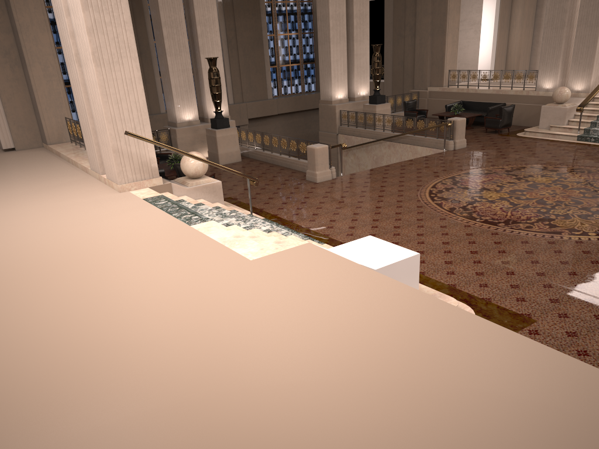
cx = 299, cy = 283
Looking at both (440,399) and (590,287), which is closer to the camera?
(440,399)

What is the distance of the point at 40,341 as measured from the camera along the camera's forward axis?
415 centimetres

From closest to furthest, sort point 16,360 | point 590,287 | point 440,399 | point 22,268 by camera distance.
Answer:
point 440,399 → point 16,360 → point 22,268 → point 590,287

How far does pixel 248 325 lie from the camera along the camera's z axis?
4.18 metres

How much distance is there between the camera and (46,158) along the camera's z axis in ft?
38.8

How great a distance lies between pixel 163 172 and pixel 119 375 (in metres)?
8.60

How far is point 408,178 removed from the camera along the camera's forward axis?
12.0 meters

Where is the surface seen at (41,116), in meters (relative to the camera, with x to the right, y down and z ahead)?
(-6.23, -4.06, 12.47)

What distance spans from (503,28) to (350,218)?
56.9 ft

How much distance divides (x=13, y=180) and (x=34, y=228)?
362 cm

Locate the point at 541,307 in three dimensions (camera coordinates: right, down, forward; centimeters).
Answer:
(286, 29, 609)

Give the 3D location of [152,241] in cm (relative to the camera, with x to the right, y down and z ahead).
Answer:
(-176, -51, 618)

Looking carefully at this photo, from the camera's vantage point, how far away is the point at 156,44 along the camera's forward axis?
14.7 m

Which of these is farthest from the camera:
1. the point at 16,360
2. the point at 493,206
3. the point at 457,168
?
the point at 457,168

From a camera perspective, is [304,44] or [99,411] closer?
[99,411]

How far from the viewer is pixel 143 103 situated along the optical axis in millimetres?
8196

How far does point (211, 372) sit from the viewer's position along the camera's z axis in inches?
142

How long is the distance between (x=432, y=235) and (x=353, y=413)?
5883 mm

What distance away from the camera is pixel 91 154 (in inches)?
366

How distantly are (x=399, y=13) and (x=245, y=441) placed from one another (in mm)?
21587

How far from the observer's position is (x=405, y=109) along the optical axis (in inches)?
740

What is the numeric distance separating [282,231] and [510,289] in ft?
10.8

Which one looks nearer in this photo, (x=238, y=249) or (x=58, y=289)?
(x=58, y=289)
